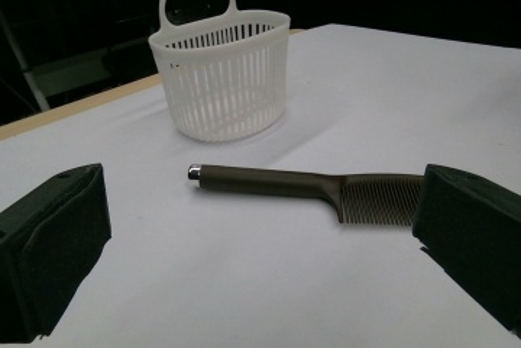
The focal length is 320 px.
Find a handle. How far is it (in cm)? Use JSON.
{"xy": [167, 25], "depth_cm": 29.6}
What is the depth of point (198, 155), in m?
0.294
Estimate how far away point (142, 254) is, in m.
0.207
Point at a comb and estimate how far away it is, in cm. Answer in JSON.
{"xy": [372, 199], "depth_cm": 22.3}
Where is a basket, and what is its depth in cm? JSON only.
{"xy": [220, 54], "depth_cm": 24.9}
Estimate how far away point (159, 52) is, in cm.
26.4
